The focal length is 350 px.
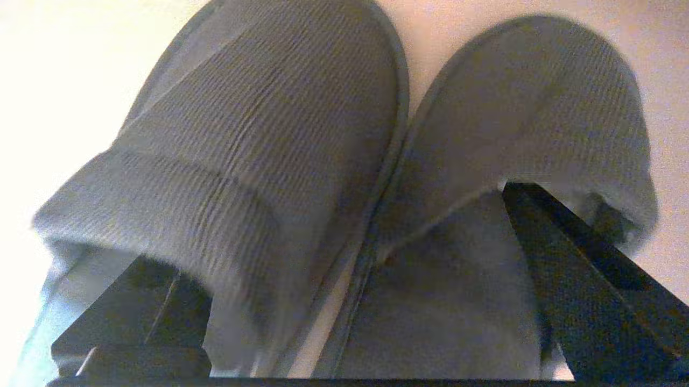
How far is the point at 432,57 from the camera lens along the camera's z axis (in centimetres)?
16.9

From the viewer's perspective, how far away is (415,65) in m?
0.167
